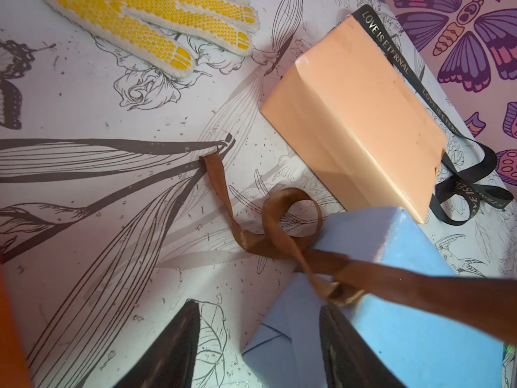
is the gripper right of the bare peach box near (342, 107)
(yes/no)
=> No.
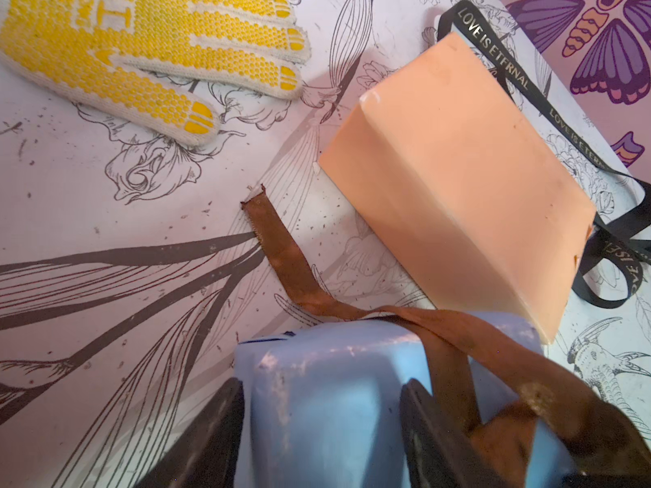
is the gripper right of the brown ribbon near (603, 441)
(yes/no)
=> No.
